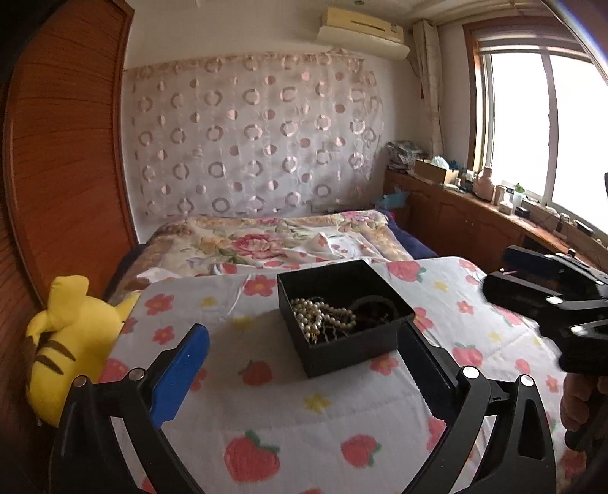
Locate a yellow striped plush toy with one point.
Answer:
[72,338]

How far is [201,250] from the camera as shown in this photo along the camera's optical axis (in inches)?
40.03

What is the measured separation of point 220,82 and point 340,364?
2105 mm

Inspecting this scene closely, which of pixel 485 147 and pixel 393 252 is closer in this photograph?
pixel 393 252

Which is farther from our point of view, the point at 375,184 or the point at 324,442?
the point at 375,184

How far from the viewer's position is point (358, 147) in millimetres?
1948

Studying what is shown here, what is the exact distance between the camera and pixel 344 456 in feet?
0.483

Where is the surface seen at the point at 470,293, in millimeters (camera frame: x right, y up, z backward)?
(307, -64, -349)

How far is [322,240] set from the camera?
1056mm

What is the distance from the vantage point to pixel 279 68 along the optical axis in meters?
1.480

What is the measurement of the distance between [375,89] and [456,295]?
7.143ft

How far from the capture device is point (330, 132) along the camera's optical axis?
1.849 metres

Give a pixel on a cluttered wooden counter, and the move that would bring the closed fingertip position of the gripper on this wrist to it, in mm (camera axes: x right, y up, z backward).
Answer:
(475, 205), offset (1104, 374, -1047)

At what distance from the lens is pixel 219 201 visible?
76.38 inches

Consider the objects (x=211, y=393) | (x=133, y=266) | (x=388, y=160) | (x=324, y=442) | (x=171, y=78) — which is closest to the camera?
(x=324, y=442)

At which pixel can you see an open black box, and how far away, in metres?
(344, 348), 0.213 metres

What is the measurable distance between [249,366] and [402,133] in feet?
8.101

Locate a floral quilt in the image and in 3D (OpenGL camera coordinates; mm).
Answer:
[266, 243], at (-180, 72, -1128)

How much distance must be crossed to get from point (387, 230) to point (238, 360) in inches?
45.90

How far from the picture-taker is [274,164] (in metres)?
1.904

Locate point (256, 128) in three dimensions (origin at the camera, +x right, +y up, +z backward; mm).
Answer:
(-393, 1088, -1716)

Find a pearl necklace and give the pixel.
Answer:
(317, 314)

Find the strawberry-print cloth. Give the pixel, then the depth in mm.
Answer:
(266, 414), 186 mm
